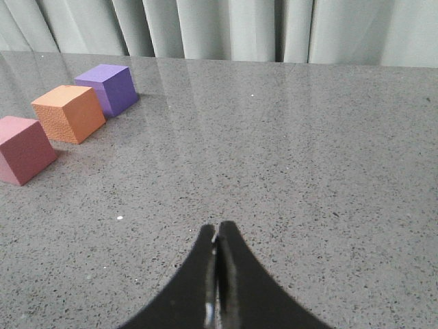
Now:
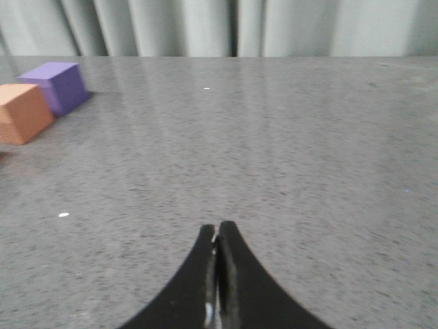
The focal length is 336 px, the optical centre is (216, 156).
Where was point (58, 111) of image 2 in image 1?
[110, 113]
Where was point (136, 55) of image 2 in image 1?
[182, 57]
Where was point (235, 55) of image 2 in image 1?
[281, 60]
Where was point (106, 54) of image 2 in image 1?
[153, 55]
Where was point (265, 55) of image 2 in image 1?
[311, 61]
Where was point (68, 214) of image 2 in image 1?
[123, 217]
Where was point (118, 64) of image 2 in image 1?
[165, 65]
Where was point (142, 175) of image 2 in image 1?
[191, 183]
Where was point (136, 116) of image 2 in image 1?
[184, 121]
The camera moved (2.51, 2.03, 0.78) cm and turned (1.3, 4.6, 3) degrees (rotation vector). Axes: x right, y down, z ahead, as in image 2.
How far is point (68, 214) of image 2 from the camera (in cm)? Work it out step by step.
In image 1: (123, 217)
Lens distortion: small
Without the rotation = (123, 217) rotated by (-1.3, -4.6, -3) degrees = (96, 232)
Disparity in x = 96 - 68 = 28 px
Pixels from centre = 96 - 216 = -120 px
Depth = (focal length · move right - pixels from centre · move ahead) / disparity = (336 · 2.51 - (-120) · 0.78) / 28 = (843.36 - (-93.6)) / 28 = 936.96 / 28 = 33.5 cm
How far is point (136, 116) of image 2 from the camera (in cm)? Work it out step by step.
In image 1: (184, 121)
Lens distortion: small
Without the rotation = (184, 121) rotated by (-1.3, -4.6, -3) degrees = (155, 131)
Disparity in x = 155 - 136 = 19 px
Pixels from centre = 155 - 216 = -61 px
Depth = (focal length · move right - pixels from centre · move ahead) / disparity = (336 · 2.51 - (-61) · 0.78) / 19 = (843.36 - (-47.58)) / 19 = 890.94 / 19 = 46.9 cm
